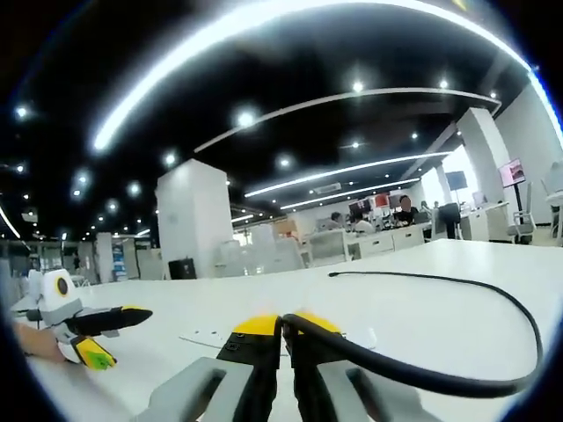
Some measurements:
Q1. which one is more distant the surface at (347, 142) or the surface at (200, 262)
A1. the surface at (347, 142)

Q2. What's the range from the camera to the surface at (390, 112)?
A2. 258 cm

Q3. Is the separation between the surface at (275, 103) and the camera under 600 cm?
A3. yep

